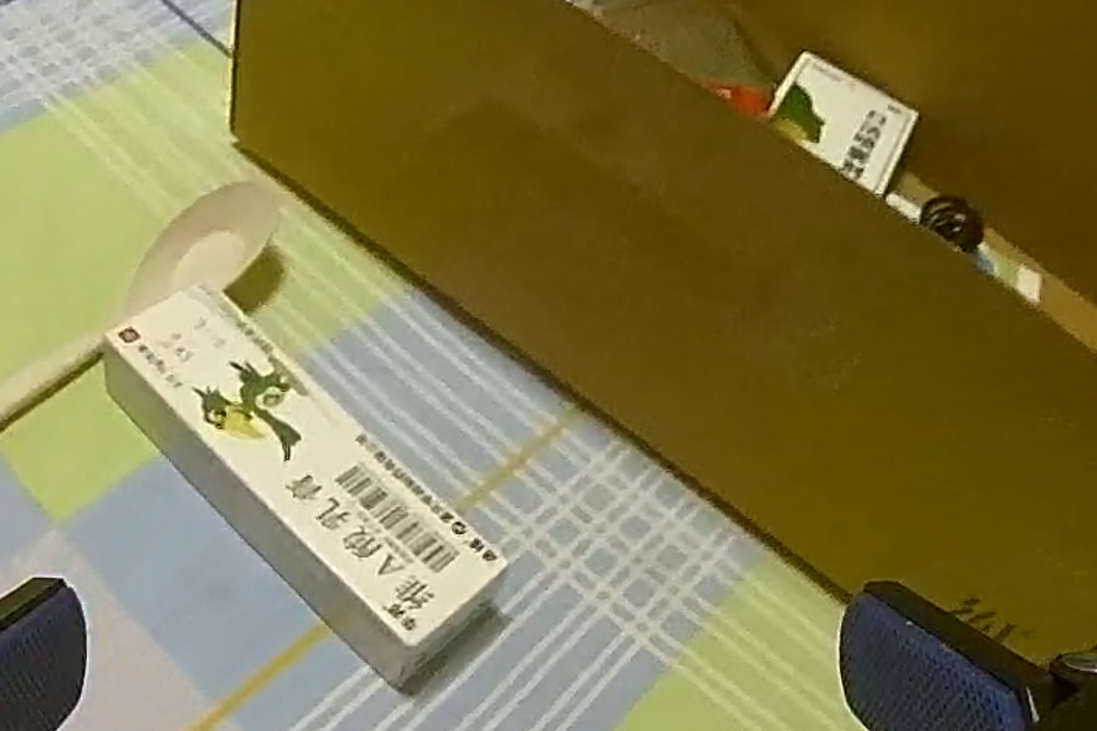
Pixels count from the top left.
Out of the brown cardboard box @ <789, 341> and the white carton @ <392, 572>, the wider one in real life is the brown cardboard box.
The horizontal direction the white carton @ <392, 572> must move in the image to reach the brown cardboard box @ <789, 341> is right.
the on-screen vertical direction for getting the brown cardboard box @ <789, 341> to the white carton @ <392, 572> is down
